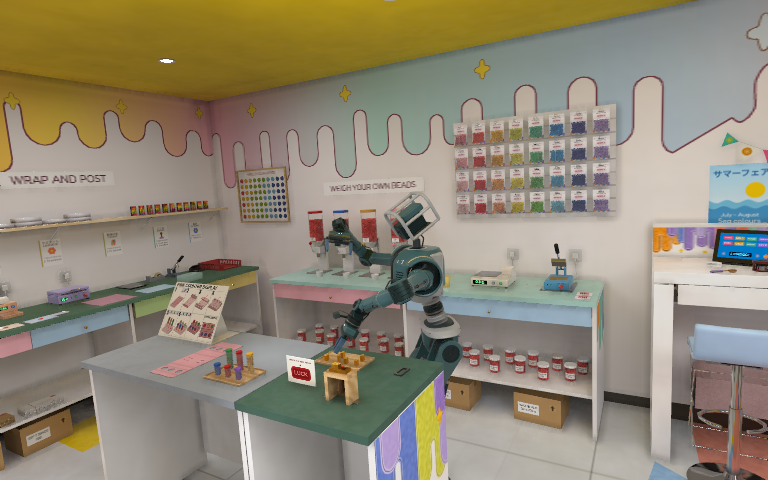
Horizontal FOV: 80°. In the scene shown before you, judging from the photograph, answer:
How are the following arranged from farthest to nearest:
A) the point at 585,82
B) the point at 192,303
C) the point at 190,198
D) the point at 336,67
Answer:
the point at 190,198
the point at 336,67
the point at 585,82
the point at 192,303

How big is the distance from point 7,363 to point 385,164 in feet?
10.242

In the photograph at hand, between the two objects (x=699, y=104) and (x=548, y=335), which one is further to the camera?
(x=548, y=335)

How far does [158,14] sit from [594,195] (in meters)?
2.772

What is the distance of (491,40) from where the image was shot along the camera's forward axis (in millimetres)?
3193

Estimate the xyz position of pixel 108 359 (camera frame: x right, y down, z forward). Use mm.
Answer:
(-1298, 563, 2149)

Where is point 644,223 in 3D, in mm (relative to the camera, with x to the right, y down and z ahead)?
(1678, -106, 2937)

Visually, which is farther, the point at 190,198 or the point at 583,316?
the point at 190,198

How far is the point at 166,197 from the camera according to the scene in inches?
169.93

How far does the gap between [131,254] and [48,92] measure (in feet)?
4.612

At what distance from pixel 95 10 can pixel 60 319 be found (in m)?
1.923

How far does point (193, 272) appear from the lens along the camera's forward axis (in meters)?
4.072

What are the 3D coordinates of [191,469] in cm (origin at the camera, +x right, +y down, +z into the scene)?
(-111.9, 133.4, 265.1)

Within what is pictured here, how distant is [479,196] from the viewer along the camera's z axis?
11.238 ft

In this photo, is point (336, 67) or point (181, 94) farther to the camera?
point (181, 94)

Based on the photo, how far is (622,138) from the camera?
2.931 m

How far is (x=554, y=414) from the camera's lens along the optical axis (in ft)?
9.461

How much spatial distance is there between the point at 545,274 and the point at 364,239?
139.9 cm

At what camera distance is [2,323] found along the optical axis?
114.83 inches

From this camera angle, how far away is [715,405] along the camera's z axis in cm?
256.4

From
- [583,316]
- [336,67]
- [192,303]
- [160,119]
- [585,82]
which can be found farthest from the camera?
[160,119]

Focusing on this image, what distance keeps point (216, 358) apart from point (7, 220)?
7.665 ft

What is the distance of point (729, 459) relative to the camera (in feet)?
7.393
